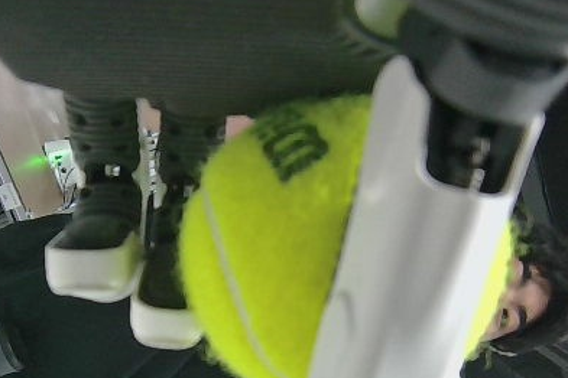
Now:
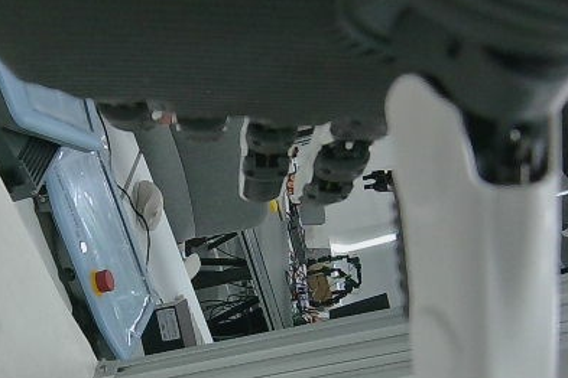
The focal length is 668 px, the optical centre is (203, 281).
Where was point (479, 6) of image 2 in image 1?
on the gripper
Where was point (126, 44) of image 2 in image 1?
moved
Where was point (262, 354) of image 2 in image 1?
out of view
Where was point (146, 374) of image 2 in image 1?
out of view
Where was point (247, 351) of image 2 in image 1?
out of view
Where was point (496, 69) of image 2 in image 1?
on the gripper
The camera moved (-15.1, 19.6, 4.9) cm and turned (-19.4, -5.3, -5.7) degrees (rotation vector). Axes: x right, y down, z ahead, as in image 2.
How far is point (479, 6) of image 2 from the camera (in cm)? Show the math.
Match in image 1: it moves with the camera, so can't triangulate
Depth ≈ 6.5 cm
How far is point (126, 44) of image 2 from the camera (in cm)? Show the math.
Match in image 1: it moved, so can't triangulate
Depth ≈ 8.6 cm
